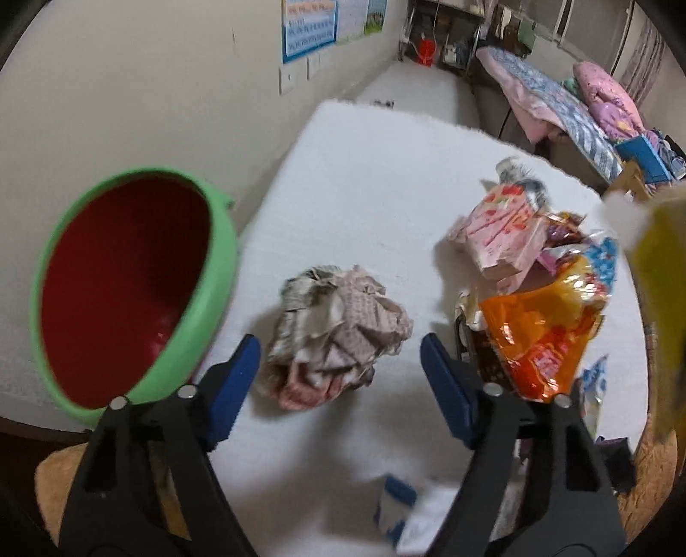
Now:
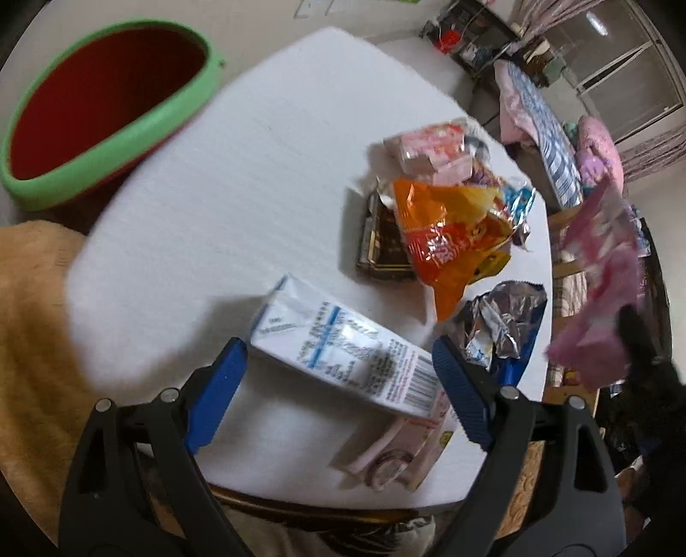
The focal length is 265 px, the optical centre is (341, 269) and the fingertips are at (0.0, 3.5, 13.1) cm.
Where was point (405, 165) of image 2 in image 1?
[484, 271]
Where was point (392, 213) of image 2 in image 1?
[485, 337]
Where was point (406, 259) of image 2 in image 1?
[510, 386]
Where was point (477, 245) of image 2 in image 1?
[578, 338]
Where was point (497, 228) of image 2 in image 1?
[594, 309]
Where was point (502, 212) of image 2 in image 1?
[594, 287]
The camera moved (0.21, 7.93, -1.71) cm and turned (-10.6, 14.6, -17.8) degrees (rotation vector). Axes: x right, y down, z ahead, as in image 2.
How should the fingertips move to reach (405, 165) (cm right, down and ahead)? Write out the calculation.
Same point in image 1: (484, 271)
Lens distortion: too large to triangulate
Depth ≈ 20.9 cm
Right of the camera ≈ 5.5 cm
Down from the camera ≈ -8.9 cm
Offset = (right, down, depth) - fingertips = (5.5, -8.9, 20.9) - (0.0, 3.5, 13.1) = (5.5, -12.4, 7.8) cm
Would the fingertips close on that exact spot? no
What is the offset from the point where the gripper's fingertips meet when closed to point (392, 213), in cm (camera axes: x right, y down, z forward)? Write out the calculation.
Same point in image 1: (485, 337)
Lens distortion: too large to triangulate
Depth ≈ 19.0 cm
Right of the camera ≈ 3.7 cm
Down from the camera ≈ -4.2 cm
Offset = (right, down, depth) - fingertips = (3.7, -4.2, 19.0) - (0.0, 3.5, 13.1) = (3.7, -7.7, 5.9) cm
Would the fingertips close on that exact spot? no
